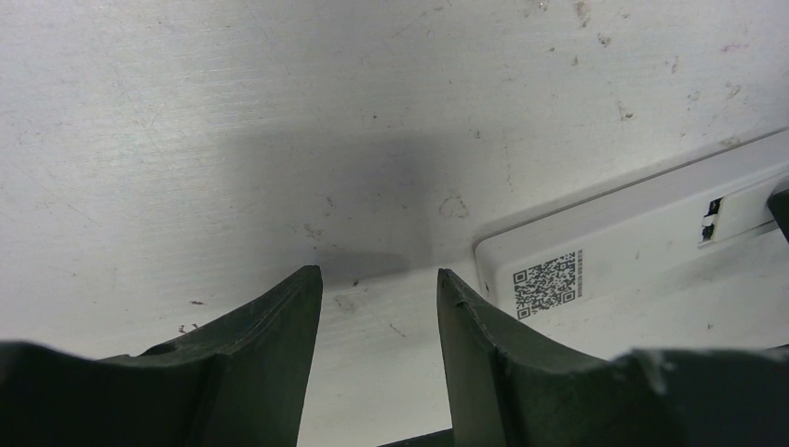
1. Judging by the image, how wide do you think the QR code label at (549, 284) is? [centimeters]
2.8
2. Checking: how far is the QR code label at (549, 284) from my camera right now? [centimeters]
15.5
